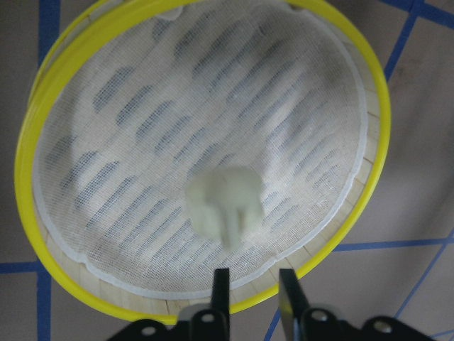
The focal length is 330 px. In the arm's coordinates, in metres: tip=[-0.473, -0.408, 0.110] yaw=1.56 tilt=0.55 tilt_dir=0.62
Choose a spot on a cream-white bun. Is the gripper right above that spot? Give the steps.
Cream-white bun: pixel (226, 203)
Where the gripper would land: (210, 206)
Gap right in the picture: about 0.011 m
Gap up in the picture: about 0.001 m
Picture right, in the arm's axes = (cos(yaw), sin(yaw)) = (cos(1.56), sin(1.56)) = (0.011, 1.000)
Picture up, in the arm's axes = (-sin(yaw), cos(yaw)) = (-1.000, 0.011)
Move = gap right * picture right + gap up * picture up = 0.011 * (0.011, 1.000) + 0.001 * (-1.000, 0.011) = (-0.001, 0.011) m
New position = tip + move = (-0.473, -0.408) + (-0.001, 0.011) = (-0.474, -0.397) m
Length of the move = sqrt((-0.001)^2 + 0.011^2) = 0.011 m
Lined up (within 0.02 m)? 0.011 < 0.02, so yes
